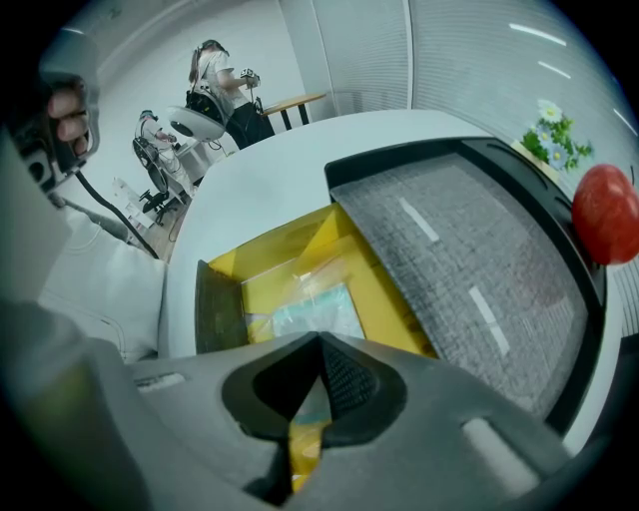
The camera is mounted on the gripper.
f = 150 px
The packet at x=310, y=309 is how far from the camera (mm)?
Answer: about 118 mm
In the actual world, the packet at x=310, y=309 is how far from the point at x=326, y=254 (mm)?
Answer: about 53 mm
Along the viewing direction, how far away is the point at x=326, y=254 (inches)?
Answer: about 5.6 in
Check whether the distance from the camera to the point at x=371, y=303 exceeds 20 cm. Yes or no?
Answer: no
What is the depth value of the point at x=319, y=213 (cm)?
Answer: about 11.3 cm
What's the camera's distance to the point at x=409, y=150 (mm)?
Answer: about 94 mm
